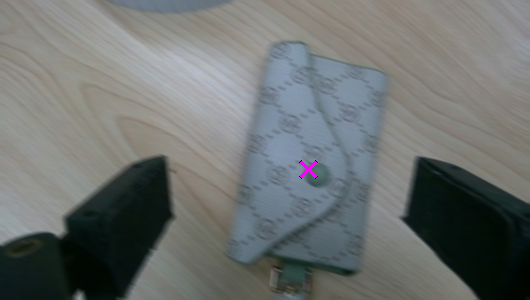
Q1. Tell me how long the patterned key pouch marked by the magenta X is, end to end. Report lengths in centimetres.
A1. 9.9

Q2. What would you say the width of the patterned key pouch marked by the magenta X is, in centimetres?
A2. 6.2

